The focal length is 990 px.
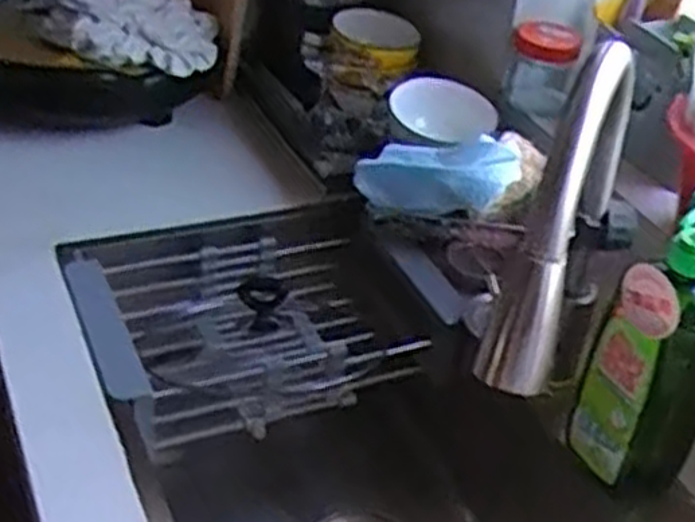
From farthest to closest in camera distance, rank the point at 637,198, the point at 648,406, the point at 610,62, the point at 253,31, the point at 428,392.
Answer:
1. the point at 253,31
2. the point at 428,392
3. the point at 637,198
4. the point at 648,406
5. the point at 610,62

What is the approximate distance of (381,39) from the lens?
1.181m

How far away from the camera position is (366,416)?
3.937 ft

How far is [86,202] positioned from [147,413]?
475 mm

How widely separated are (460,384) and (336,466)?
7.50 inches

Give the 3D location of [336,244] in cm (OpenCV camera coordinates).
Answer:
(-1.2, -1.9, 114.1)

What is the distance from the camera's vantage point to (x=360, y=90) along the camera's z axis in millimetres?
1202

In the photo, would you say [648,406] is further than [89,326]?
No

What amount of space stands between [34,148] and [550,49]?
598mm

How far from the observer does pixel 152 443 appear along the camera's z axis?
938 millimetres

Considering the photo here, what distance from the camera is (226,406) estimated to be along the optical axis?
96.2cm

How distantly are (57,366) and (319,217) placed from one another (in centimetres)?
33.0

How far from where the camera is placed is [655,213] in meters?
0.950

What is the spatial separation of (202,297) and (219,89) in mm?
356

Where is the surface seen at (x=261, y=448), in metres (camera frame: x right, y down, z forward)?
(-0.104, 0.227, 1.196)

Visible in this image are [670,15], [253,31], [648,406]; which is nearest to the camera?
[648,406]

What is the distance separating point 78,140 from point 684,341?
2.516 feet

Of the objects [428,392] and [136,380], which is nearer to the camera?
[136,380]

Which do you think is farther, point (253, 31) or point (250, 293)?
point (253, 31)

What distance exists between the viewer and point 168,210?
1.440 m

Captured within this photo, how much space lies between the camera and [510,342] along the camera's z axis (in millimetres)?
652

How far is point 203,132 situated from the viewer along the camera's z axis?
136.8cm

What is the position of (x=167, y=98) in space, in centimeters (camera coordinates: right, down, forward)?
(-23.2, -20.8, 127.3)
